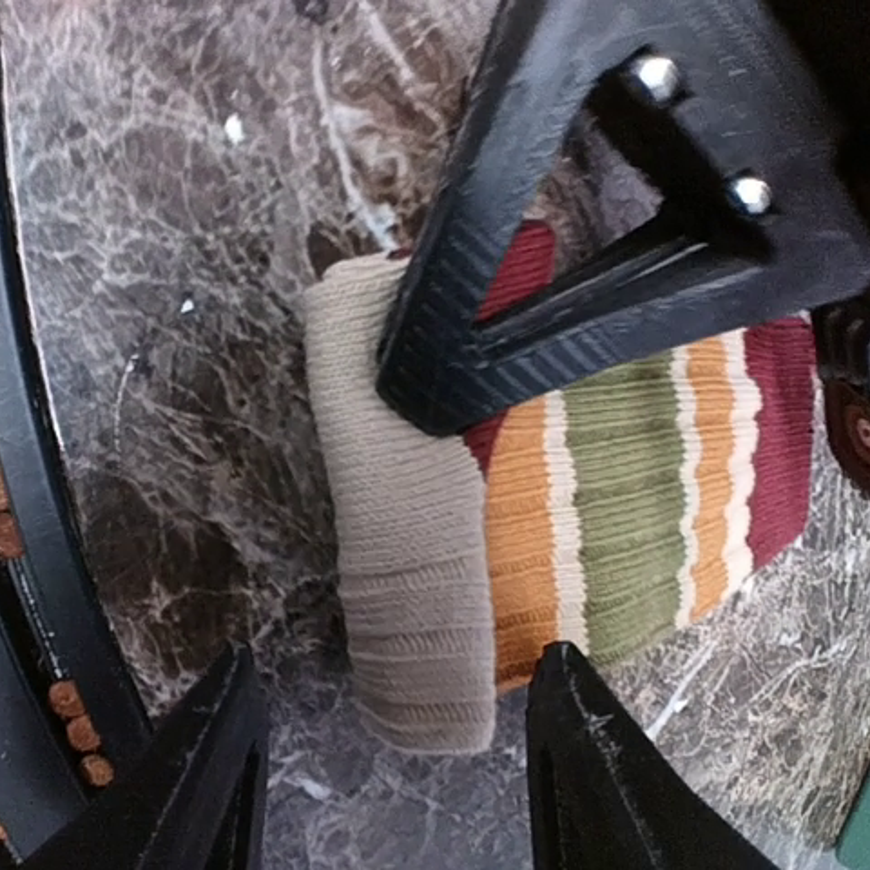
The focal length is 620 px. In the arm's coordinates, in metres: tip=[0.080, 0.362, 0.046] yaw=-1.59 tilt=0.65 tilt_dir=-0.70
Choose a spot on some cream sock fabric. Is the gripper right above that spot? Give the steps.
Cream sock fabric: at (406, 488)
Where the gripper would land: (343, 602)
Error right in the image ≈ 0.011 m
Error up in the image ≈ 0.020 m
Image right, in the arm's axes = (cos(yaw), sin(yaw)) = (cos(-1.59), sin(-1.59)) = (-0.019, -1.000)
Image up, in the arm's axes = (-sin(yaw), cos(yaw)) = (1.000, -0.019)
Move = error right × image right + error up × image up = 0.011 × (-0.019, -1.000) + 0.020 × (1.000, -0.019) = (0.020, -0.011) m
Target = tip + move = (0.080, 0.362) + (0.020, -0.011) = (0.100, 0.351) m
Length of the move = √(0.020² + (-0.011)²) = 0.023 m
Lined up (within 0.02 m)? 0.023 ≥ 0.02, so no
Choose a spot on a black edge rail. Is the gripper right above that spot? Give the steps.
Black edge rail: at (8, 370)
Where the gripper would land: (343, 602)
Error right in the image ≈ -0.053 m
Error up in the image ≈ 0.040 m
Image right, in the arm's axes = (cos(yaw), sin(yaw)) = (cos(-1.59), sin(-1.59)) = (-0.019, -1.000)
Image up, in the arm's axes = (-sin(yaw), cos(yaw)) = (1.000, -0.019)
Move = error right × image right + error up × image up = -0.053 × (-0.019, -1.000) + 0.040 × (1.000, -0.019) = (0.041, 0.052) m
Target = tip + move = (0.080, 0.362) + (0.041, 0.052) = (0.121, 0.414) m
Length of the move = √(0.041² + 0.052²) = 0.066 m
Lined up (within 0.02 m)? 0.066 ≥ 0.02, so no
